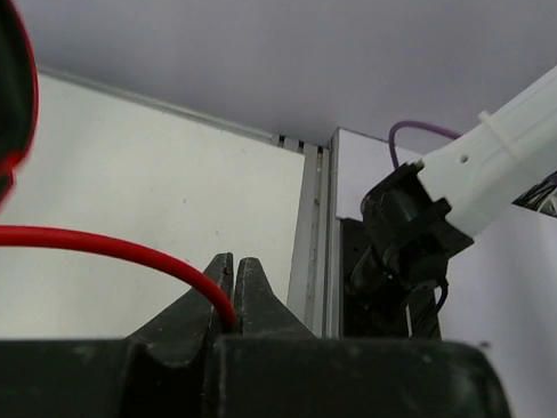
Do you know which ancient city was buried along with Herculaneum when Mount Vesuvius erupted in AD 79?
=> Pompeii
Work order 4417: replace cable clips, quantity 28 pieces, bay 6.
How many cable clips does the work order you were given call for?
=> The work order calls for 28 cable clips.
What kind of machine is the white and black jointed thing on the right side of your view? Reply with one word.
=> Robot
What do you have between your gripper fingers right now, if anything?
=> A thin, curved red band
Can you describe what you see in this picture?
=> A black gripper holds a curved red band in front of a white surface, with a white and black robot arm on the right and a plain grey background.
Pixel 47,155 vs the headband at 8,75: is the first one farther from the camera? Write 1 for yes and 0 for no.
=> 1
